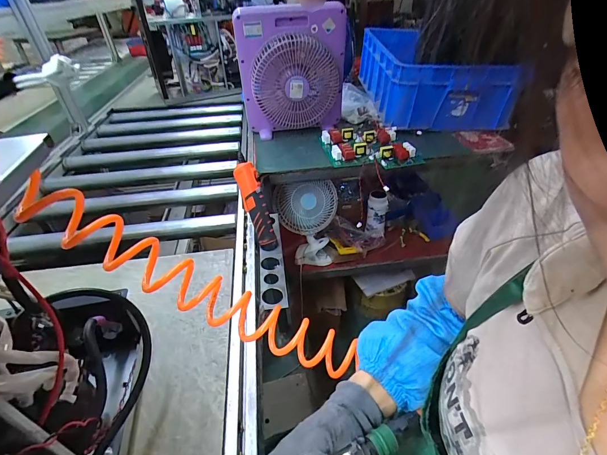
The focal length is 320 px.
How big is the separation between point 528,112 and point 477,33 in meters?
0.33

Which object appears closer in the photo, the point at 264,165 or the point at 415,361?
the point at 415,361

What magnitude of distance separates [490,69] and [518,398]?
98.2 centimetres

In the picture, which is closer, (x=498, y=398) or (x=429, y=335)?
(x=498, y=398)

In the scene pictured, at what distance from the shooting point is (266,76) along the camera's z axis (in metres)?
0.89

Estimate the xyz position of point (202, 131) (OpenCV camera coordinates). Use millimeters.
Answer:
(-364, -345, 1155)

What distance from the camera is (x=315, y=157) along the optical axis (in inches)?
35.95

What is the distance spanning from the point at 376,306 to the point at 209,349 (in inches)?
36.34

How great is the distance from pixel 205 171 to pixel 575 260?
0.95 metres

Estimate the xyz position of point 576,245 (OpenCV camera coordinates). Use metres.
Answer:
(0.150, 0.010, 0.176)

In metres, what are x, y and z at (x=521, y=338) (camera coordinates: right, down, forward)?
(0.143, 0.073, 0.209)

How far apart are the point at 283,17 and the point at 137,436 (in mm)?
942

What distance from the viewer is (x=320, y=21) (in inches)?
36.70

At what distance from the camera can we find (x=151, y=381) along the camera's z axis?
0.45m

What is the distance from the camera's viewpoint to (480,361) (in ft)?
0.77

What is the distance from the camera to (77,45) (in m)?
2.05

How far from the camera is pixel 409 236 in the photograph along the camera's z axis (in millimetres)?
1241

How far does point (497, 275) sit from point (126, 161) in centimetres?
109.3

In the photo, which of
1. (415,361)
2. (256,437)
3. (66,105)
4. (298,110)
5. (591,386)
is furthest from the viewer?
(66,105)

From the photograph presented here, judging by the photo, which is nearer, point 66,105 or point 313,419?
point 313,419

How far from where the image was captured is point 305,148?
955 mm

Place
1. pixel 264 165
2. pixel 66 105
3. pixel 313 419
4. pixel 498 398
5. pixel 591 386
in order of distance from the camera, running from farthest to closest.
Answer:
pixel 66 105 → pixel 264 165 → pixel 313 419 → pixel 498 398 → pixel 591 386

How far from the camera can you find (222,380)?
454mm
